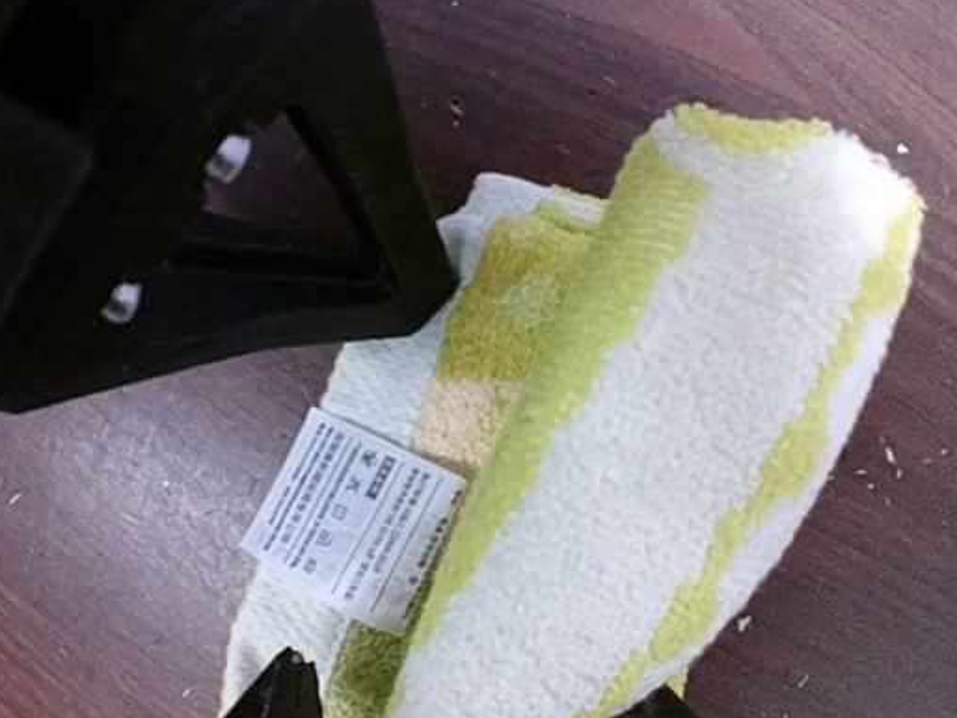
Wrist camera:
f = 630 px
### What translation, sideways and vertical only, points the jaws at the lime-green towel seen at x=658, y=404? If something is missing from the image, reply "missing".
To point right at the lime-green towel seen at x=658, y=404, I need to shift 2.4 centimetres to the right and 5.1 centimetres up.

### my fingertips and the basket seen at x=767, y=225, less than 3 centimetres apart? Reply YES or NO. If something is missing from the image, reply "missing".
missing

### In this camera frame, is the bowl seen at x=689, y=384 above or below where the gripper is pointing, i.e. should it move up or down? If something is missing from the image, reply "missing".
missing

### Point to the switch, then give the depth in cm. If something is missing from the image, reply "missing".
missing

